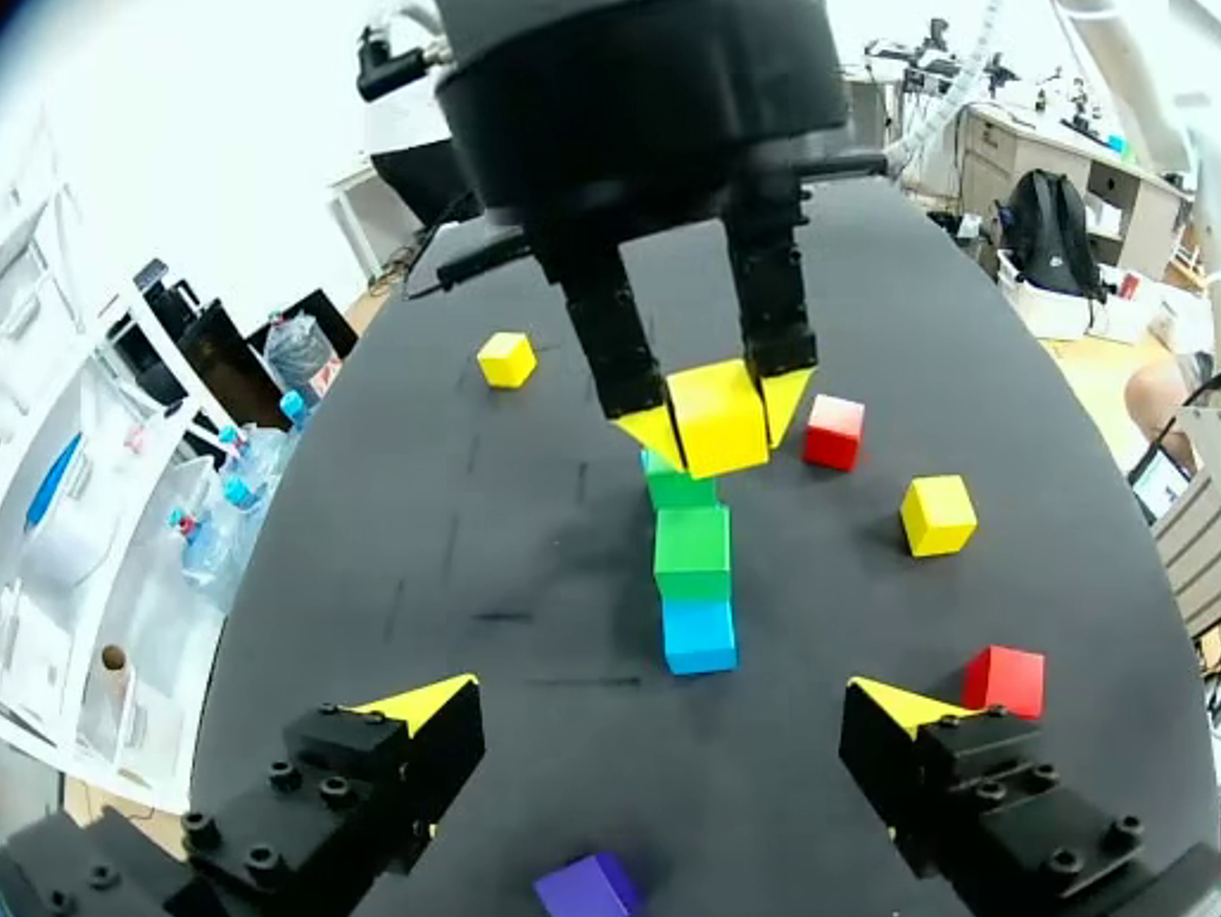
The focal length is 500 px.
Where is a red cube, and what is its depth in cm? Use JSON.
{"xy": [834, 431], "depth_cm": 26.0}
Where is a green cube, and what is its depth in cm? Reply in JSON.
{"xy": [692, 557], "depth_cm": 19.6}
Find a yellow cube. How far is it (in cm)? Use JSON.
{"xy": [939, 521], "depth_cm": 21.7}
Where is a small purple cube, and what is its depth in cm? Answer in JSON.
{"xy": [585, 896], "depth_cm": 14.7}
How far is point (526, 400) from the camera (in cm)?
35.8
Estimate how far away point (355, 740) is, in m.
0.063
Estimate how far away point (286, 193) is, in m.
1.624
